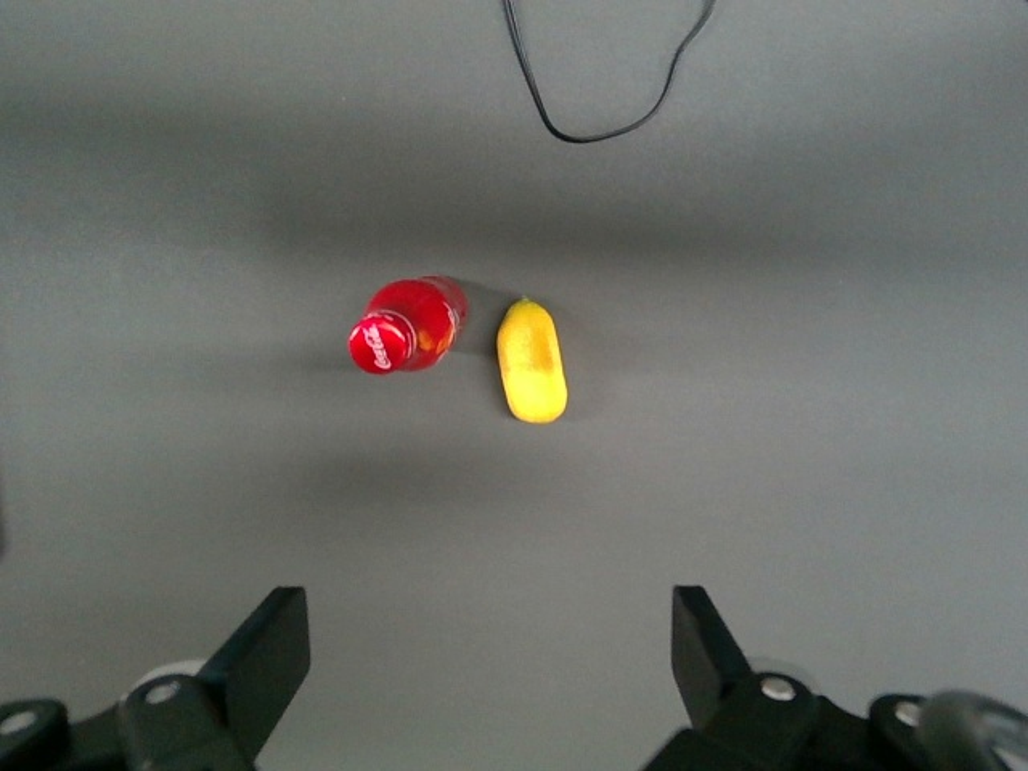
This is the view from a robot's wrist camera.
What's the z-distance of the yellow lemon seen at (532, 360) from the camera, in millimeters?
The camera is 415 mm from the yellow lemon seen at (532, 360).
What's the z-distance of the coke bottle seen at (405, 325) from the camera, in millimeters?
The camera is 284 mm from the coke bottle seen at (405, 325).
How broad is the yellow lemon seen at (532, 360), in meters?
About 0.042 m, judging by the image.
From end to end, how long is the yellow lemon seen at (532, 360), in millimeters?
I'd guess 85 mm.
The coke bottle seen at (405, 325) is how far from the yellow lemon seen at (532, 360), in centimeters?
It comes to 14.4 cm.
